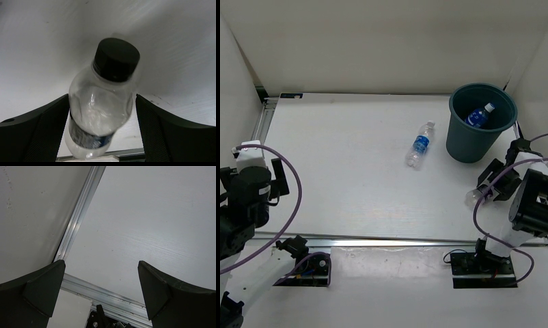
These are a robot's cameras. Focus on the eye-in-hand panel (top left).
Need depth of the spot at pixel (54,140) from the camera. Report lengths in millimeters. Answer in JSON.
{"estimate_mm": 108}

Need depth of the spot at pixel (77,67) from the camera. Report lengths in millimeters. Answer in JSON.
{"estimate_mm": 140}

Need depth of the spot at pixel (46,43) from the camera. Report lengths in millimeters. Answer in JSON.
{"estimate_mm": 124}

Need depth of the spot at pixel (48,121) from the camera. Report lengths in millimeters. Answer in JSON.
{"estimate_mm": 97}

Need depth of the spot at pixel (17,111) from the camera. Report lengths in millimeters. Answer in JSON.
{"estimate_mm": 234}

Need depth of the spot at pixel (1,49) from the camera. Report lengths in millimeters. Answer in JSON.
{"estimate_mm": 138}

